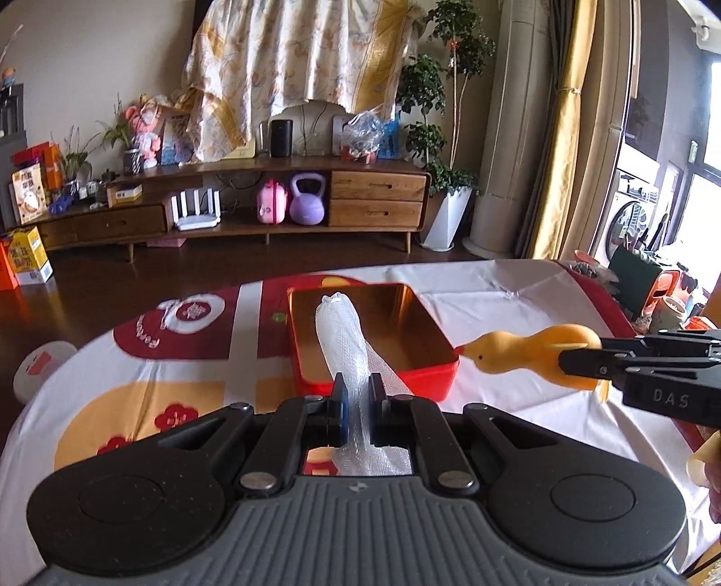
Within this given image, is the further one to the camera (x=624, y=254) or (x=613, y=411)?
(x=624, y=254)

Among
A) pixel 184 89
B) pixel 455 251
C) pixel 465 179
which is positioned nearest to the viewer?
pixel 184 89

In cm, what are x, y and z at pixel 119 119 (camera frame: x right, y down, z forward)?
(-133.0, -101.2, 133.8)

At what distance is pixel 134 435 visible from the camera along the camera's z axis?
29.1 cm

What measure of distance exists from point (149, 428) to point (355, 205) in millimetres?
1489

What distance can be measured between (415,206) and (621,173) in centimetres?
128.8

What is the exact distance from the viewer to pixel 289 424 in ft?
0.27

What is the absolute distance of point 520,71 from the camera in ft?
4.34

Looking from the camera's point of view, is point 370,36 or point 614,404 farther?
point 370,36

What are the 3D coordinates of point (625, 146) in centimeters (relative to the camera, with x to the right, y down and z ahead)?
(151.2, -86.2, 129.2)

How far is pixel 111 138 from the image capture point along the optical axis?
4.328ft

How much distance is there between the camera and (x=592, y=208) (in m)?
1.50

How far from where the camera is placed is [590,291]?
550 mm

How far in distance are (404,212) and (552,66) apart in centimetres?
121.4

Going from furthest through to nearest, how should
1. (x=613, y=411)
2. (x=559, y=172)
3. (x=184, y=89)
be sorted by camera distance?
(x=559, y=172)
(x=184, y=89)
(x=613, y=411)

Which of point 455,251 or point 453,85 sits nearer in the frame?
point 453,85

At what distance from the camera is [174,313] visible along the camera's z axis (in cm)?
47.8

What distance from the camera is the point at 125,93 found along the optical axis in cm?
127.1

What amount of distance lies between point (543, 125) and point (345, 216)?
1216mm

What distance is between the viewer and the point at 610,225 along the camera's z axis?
1610 mm

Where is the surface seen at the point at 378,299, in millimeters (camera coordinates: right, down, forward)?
(32, -1, 500)

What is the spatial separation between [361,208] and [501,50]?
1236 millimetres

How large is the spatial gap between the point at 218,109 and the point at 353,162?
2.516ft
